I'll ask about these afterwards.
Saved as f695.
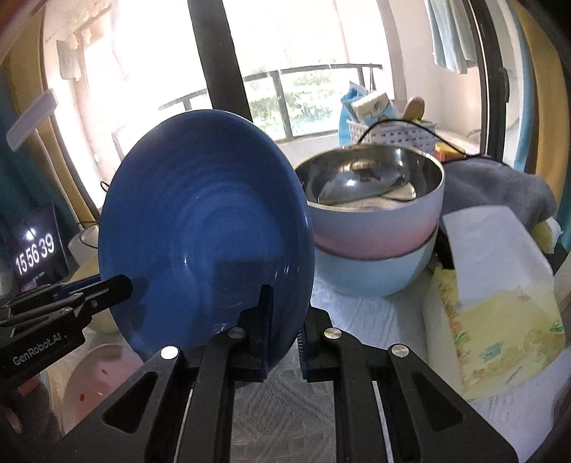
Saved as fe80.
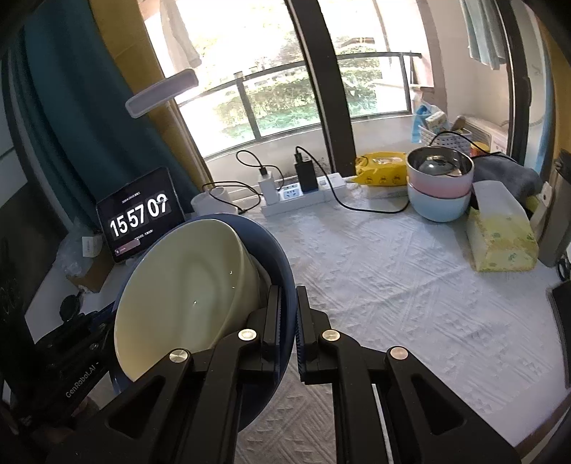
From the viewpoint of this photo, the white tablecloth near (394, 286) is 26.4 cm away.
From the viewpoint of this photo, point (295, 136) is 182.2 cm away.
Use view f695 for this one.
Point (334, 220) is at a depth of 11.8 cm.
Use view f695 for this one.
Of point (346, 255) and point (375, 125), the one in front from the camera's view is point (346, 255).
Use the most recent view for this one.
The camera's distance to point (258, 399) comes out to 8.0 cm.
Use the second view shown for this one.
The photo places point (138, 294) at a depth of 14.6 cm.
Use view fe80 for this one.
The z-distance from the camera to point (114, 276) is 45.1 cm.
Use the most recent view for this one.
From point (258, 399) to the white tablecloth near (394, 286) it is 24.2 cm.
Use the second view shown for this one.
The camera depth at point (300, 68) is 148.8 cm.
